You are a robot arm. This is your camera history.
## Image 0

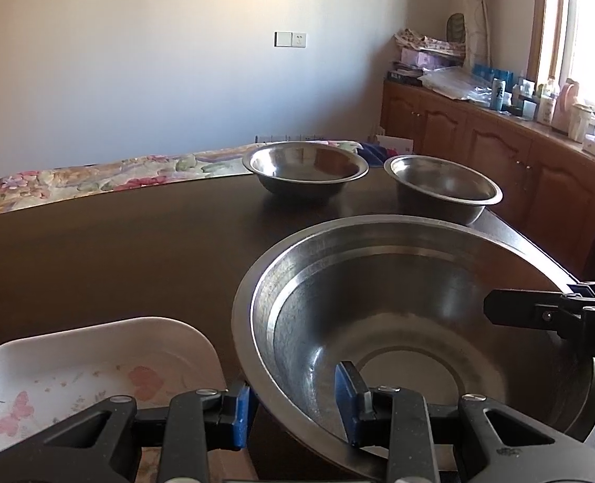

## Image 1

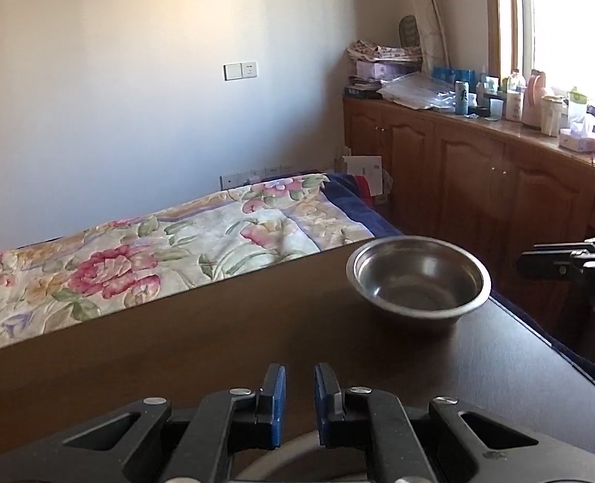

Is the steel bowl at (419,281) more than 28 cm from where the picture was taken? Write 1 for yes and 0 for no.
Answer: 1
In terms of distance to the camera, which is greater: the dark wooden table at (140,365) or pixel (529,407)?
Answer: The dark wooden table at (140,365) sits farther back.
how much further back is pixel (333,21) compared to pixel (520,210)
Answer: Just about 75.5 cm.
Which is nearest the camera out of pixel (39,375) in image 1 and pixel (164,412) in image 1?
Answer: pixel (164,412) in image 1
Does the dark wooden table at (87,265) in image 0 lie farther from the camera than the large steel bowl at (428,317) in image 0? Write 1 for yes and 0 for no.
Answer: 1
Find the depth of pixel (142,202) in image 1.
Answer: Its depth is about 199.8 cm.
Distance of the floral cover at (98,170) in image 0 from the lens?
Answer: The floral cover at (98,170) in image 0 sits about 127.0 cm away.
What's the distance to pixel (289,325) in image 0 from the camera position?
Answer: 19.0 cm.
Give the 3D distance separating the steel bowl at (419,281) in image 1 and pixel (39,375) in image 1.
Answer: It comes to 39.2 cm.
